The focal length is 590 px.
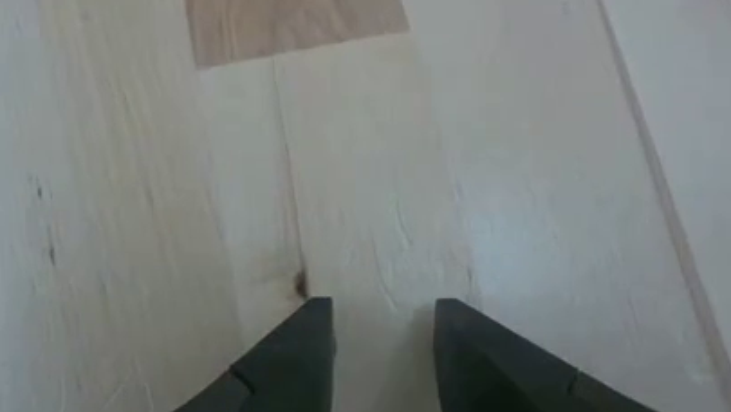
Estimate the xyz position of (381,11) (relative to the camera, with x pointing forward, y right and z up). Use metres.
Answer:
(0.128, 0.003, 0.042)

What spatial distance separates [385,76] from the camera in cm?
12.4

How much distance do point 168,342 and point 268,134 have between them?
4.5cm

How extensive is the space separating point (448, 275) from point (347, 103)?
1.60 inches

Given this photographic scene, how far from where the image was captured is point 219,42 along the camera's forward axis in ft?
0.41

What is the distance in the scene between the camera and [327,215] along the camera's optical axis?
11.6 cm

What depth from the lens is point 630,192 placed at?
122mm

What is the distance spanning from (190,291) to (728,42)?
0.413 feet

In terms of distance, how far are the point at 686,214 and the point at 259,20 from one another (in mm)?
97

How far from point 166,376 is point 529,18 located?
105 mm

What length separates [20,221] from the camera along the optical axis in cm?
11.1

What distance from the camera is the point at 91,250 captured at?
111 millimetres

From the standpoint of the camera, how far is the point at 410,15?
0.13m

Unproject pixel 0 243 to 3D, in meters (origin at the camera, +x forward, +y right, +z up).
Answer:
(0.110, -0.072, -0.007)

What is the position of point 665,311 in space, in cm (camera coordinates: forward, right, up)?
(11.7, 5.8, -2.1)

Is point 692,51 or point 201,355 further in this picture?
point 692,51

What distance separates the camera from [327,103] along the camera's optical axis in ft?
0.40

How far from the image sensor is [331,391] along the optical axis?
0.10 m

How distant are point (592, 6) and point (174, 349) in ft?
0.37
